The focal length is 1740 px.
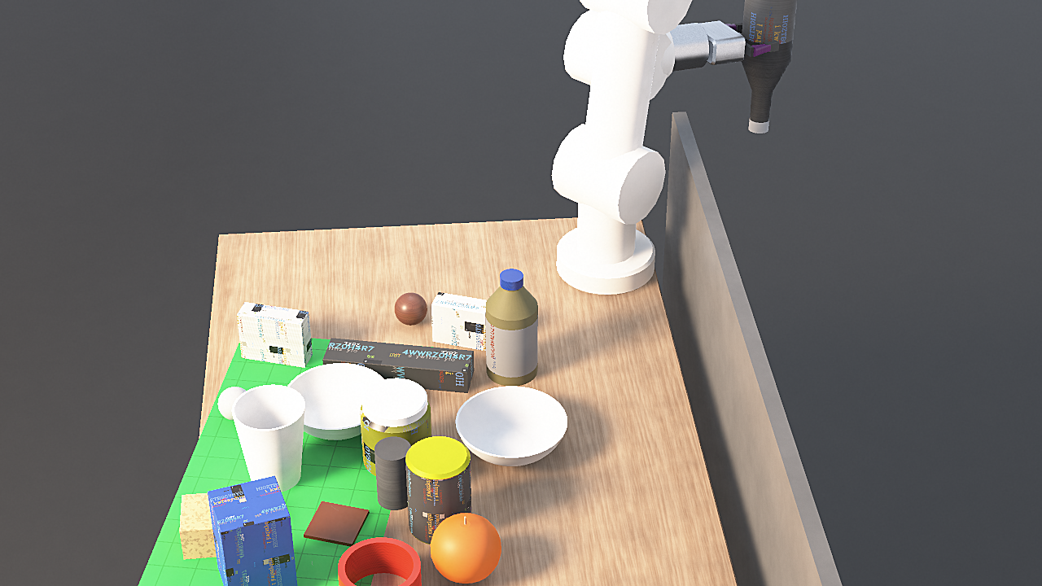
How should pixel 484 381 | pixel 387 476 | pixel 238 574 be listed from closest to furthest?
1. pixel 238 574
2. pixel 387 476
3. pixel 484 381

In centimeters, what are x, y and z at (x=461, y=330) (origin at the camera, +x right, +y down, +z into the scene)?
(-7.8, 5.0, 231.7)

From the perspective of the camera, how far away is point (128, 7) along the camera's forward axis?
4845 mm

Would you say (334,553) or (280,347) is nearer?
(334,553)

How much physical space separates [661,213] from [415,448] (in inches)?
81.57

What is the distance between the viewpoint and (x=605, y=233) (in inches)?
94.53

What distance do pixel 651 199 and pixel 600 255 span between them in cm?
10.6

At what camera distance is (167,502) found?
10.486 ft

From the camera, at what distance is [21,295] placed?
12.224 ft

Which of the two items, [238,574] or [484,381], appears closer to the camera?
[238,574]

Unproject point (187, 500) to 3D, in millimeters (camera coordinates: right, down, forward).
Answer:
(-386, 240, 2020)

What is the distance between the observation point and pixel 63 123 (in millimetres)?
4324

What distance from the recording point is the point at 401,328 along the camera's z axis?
2.367 meters

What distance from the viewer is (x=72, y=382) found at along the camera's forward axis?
348.3cm

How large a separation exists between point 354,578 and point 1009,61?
10.319ft

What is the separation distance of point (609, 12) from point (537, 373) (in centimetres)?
47.8

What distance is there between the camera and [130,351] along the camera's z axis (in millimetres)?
3567
